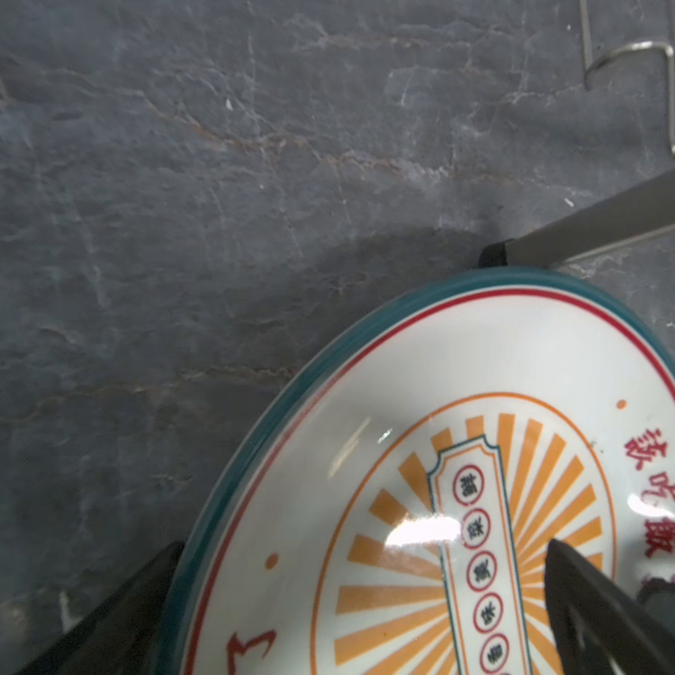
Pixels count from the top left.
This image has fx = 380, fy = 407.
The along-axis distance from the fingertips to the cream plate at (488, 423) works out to 37 millimetres.
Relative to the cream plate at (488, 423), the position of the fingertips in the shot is lower.
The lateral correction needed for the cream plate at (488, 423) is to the right.
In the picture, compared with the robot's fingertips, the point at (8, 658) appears lower.
